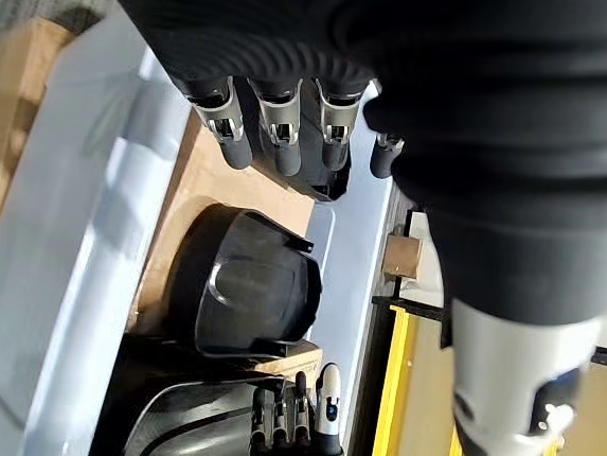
How far does point x=154, y=141 lie from the point of view of this shot? A rough figure will do. Write numbers in words. -> One hundred eighty-four millimetres
is point x=18, y=9 further away than 880 millimetres from cam
Yes or no? -> No
Depth comparison between point x=341, y=347 and point x=192, y=316: which is farther? -> Point x=341, y=347
Along the viewing direction, how far away is point x=254, y=379? A rough figure will do. Write numbers in words. -> Three hundred eight millimetres
